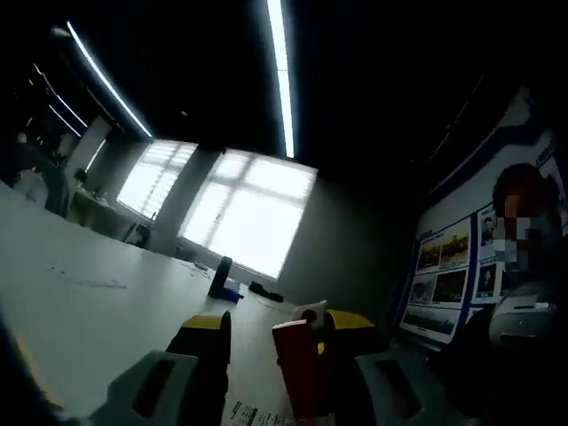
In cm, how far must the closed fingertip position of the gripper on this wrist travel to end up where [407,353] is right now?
9.2

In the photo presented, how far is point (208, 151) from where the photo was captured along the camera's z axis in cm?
310.5

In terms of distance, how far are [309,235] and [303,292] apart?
0.749 meters

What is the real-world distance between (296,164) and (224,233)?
1.528 metres

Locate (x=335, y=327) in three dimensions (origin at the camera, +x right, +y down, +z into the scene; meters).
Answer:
(0.027, 0.051, 0.080)

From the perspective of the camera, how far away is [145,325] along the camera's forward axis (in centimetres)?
29.5

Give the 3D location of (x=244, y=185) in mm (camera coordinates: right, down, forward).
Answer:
(-567, -627, 2844)

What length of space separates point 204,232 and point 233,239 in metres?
0.496

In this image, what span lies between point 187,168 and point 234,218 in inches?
57.04

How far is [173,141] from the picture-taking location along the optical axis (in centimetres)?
337.1

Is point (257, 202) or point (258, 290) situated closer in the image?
point (258, 290)

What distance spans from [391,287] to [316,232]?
50.79 inches

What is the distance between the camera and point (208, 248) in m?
2.554

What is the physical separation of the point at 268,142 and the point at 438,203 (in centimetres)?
267.7

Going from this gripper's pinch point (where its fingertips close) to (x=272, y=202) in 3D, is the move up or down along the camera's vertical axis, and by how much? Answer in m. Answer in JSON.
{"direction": "up", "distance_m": 0.376}

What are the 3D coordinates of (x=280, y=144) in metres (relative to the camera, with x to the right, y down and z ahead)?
(-0.016, -1.314, 2.851)

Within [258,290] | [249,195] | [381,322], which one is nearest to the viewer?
[258,290]

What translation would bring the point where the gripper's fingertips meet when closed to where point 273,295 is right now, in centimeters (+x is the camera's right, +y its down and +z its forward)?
(-6.6, 61.4, 158.7)

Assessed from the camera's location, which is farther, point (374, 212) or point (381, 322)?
point (374, 212)

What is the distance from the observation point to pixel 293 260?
2.412m

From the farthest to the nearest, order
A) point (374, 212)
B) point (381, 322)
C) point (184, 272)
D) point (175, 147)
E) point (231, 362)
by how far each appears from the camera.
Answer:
1. point (175, 147)
2. point (374, 212)
3. point (381, 322)
4. point (184, 272)
5. point (231, 362)

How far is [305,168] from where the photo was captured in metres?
2.817

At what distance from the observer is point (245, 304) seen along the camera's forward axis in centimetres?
100.7

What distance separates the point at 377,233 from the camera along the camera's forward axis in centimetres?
233.2

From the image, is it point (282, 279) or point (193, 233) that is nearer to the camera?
point (282, 279)

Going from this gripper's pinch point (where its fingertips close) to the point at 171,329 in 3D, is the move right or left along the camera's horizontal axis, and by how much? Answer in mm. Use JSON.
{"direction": "left", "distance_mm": 264}

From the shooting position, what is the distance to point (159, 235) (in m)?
1.345
